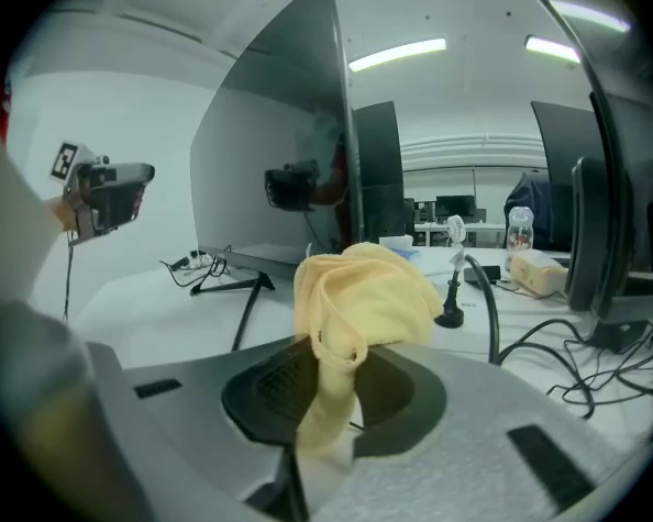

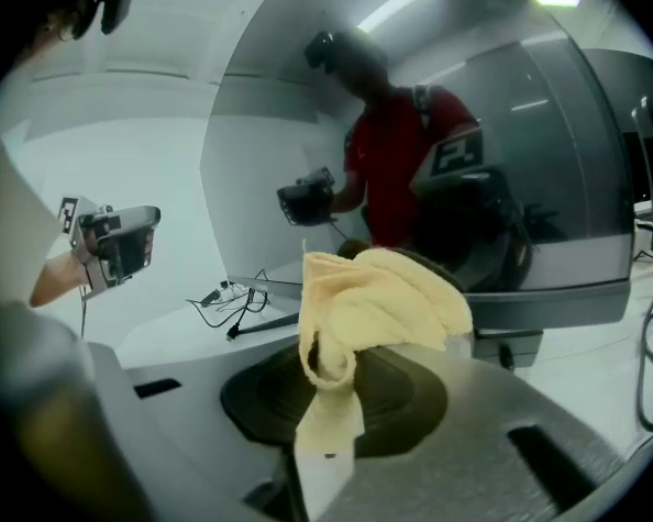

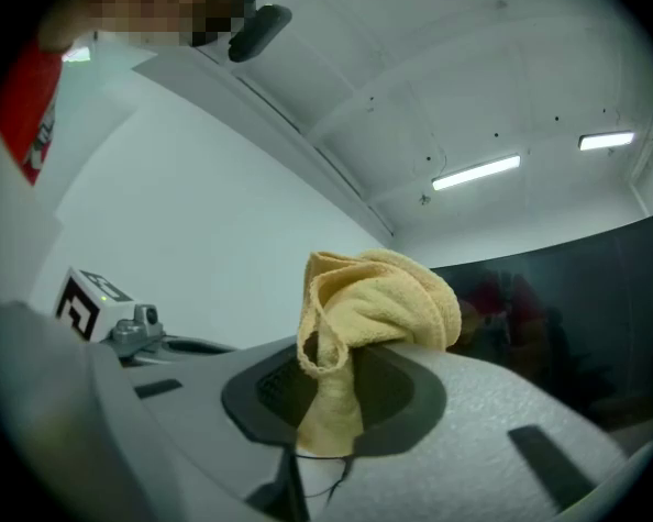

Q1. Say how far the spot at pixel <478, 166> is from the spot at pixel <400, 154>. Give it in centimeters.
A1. About 117.2 cm

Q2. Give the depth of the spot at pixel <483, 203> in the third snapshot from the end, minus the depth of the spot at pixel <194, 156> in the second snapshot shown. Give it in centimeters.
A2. 90.9 cm

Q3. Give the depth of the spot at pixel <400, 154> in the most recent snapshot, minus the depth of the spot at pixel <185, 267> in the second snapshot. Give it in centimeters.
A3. 98.3 cm

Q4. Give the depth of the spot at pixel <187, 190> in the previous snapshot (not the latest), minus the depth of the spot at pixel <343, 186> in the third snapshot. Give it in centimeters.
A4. -147.6 cm

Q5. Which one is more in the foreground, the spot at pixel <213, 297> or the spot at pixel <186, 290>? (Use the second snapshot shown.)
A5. The spot at pixel <213, 297>

